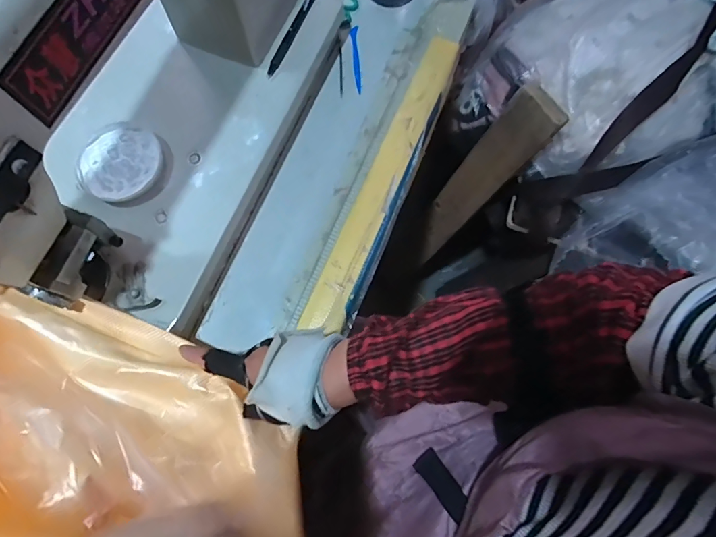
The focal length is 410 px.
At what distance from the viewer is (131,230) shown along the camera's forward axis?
0.420 m

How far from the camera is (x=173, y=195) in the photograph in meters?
0.436

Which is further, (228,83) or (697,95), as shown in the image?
(697,95)

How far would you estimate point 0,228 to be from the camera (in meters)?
0.257

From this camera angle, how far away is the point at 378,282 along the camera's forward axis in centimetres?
118.8

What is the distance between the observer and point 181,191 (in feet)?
1.432

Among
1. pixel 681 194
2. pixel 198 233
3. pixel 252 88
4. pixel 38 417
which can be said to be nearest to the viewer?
pixel 38 417

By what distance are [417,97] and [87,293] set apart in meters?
0.438

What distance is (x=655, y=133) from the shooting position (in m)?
0.587

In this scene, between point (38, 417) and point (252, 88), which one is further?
point (252, 88)

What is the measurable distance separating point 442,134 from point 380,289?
552mm

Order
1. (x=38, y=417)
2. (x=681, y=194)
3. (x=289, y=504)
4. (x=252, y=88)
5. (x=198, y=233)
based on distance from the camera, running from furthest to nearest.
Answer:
(x=681, y=194), (x=252, y=88), (x=198, y=233), (x=38, y=417), (x=289, y=504)

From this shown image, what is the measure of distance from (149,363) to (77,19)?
27.5cm

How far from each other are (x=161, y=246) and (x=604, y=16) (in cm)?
67.0

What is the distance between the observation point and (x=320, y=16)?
491 millimetres

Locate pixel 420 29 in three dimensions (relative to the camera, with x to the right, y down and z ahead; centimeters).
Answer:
(8.2, -32.1, 57.0)

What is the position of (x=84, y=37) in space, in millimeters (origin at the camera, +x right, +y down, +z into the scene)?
(-178, -150, 263)

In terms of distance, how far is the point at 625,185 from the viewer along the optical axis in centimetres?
59.7

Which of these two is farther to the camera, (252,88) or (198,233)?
(252,88)

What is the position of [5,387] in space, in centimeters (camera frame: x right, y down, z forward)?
(-29.6, 10.0, 32.9)

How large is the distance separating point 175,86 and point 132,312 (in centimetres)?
26.3

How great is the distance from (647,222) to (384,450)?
45.9 cm

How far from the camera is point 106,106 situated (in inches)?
18.49
